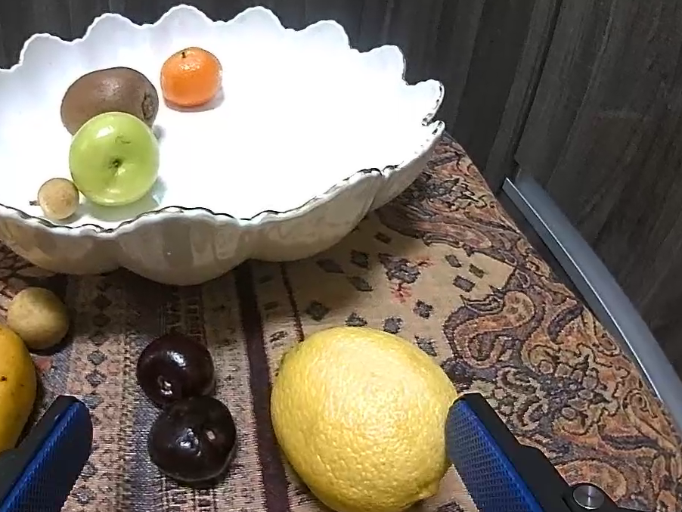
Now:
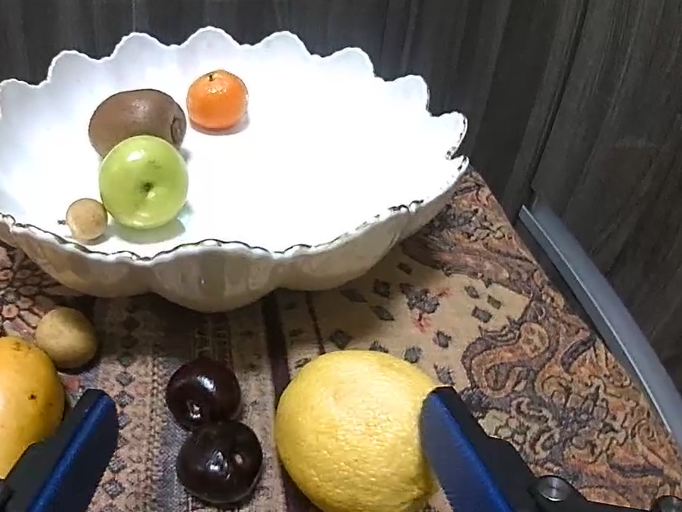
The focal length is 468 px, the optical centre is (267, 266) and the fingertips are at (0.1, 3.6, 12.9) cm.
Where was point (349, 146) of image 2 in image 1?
[324, 117]
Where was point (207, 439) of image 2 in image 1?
[178, 416]
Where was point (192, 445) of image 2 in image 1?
[163, 422]
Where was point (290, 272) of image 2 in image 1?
[258, 240]
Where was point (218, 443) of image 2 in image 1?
[188, 419]
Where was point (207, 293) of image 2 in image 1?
[174, 264]
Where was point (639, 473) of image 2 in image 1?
[632, 444]
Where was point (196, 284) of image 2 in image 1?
[161, 254]
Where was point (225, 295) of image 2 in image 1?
[193, 265]
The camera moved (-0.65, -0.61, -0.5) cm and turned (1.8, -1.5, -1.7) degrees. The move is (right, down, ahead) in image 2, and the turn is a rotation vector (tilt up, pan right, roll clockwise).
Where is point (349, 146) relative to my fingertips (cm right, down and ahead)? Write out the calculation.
In image 1: (324, 117)
Lens distortion: too large to triangulate
Estimated depth ≈ 30.9 cm
Right of the camera ≈ 5.6 cm
Down from the camera ≈ -8.2 cm
From the fingertips = (right, down, depth) - fingertips = (5.6, -8.2, 30.9) - (0.1, 3.6, 12.9) = (5.5, -11.8, 18.0) cm
Would the fingertips close on that exact spot? no
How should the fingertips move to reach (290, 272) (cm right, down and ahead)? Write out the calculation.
In image 1: (258, 240)
Lens distortion: small
Without the rotation = (258, 240) rotated by (-1.8, 1.5, 1.7) degrees = (271, 255)
Shift in x = 271 - 290 = -19 px
Pixels from centre = 271 - 267 = 4 px
Depth = (focal length * move right - pixels from centre * move ahead) / shift = (468 * (-0.65) - 4 * (-0.5)) / (-19) = (-304.2 - (-2)) / (-19) = -302.2 / (-19) = 15.9 cm
Right of the camera = (x - centre x) * depth / focal length = (290 - 267) * 15.9 / 468 = 0.8 cm
Down from the camera = (y - centre y) * depth / focal length = (272 - 266) * 15.9 / 468 = 0.2 cm
From the fingertips = (right, down, depth) - fingertips = (0.8, 0.2, 15.9) - (0.1, 3.6, 12.9) = (0.7, -3.4, 3.0) cm
Would the fingertips close on that exact spot? no
